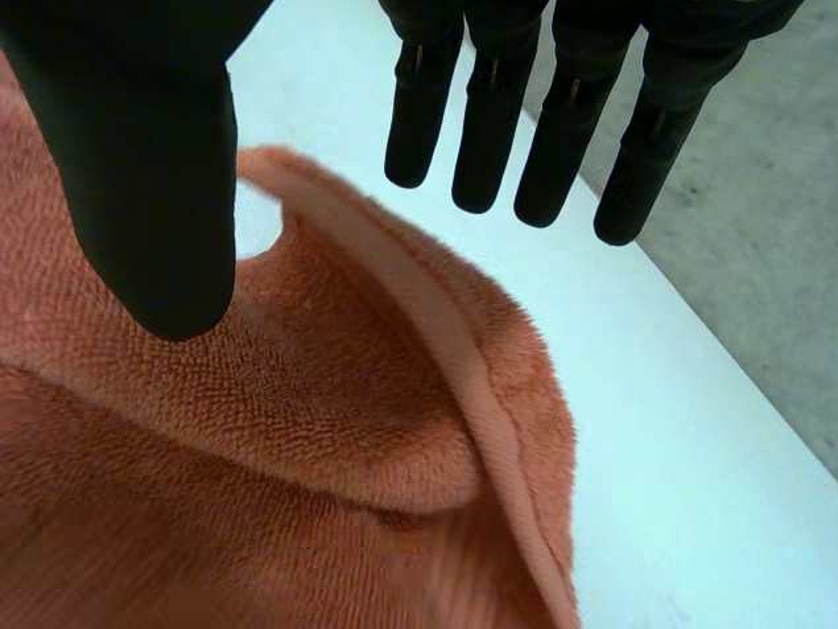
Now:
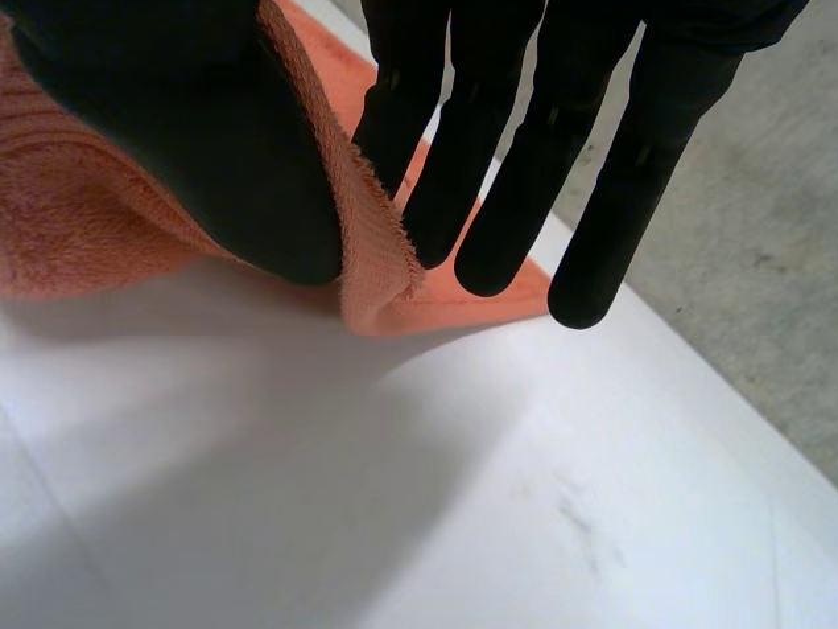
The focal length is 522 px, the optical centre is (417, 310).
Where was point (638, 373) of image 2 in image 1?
[728, 456]
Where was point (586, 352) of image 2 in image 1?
[683, 440]
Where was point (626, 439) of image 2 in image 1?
[720, 543]
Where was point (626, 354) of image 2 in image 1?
[717, 434]
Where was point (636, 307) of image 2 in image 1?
[723, 365]
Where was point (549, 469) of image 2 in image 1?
[660, 596]
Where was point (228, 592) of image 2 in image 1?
out of view
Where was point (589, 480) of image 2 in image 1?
[692, 601]
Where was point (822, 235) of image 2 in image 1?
out of view
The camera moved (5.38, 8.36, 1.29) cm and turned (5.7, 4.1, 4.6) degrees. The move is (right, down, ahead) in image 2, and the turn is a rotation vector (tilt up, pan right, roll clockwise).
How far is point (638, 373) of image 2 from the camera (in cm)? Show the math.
In image 1: (728, 456)
Lens distortion: small
Corrected for the turn = (728, 456) rotated by (-5.7, -4.1, -4.6) degrees = (700, 482)
Disparity in y = 482 - 373 = 109 px
Pixels from centre = 482 - 310 = 172 px
Depth = (focal length * move down - pixels from centre * move ahead) / disparity = (522 * 8.36 - 172 * 1.29) / 109 = (4363.92 - 221.88) / 109 = 4142.04 / 109 = 38.0 cm
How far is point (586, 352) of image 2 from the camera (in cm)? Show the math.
In image 1: (683, 440)
Lens distortion: small
Corrected for the turn = (683, 440) rotated by (-5.7, -4.1, -4.6) degrees = (656, 471)
Disparity in y = 471 - 352 = 119 px
Pixels from centre = 471 - 310 = 161 px
Depth = (focal length * move down - pixels from centre * move ahead) / disparity = (522 * 8.36 - 161 * 1.29) / 119 = (4363.92 - 207.69) / 119 = 4156.23 / 119 = 34.9 cm
